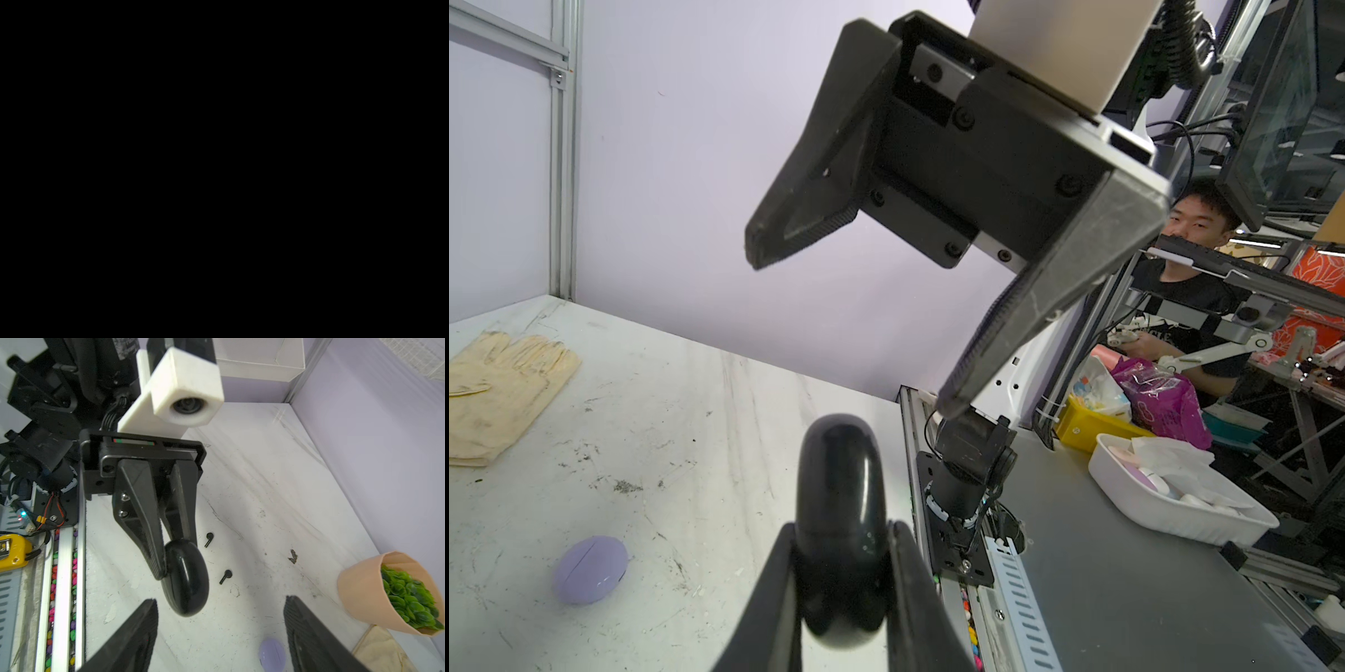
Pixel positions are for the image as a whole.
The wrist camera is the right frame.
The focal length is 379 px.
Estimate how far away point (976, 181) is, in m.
0.14
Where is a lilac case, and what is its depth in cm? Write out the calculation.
Location: (591, 570)
Edge pixels: (565, 553), (615, 587)
Apparent span = sqrt((615 - 565)^2 + (587 - 553)^2) = 60 px
Real span: about 4.7 cm
Distance from the camera = focal length * real span / apparent span = 379 * 4.7 / 60 = 29.7 cm
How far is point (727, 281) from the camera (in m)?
0.76
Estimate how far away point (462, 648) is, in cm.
25.5
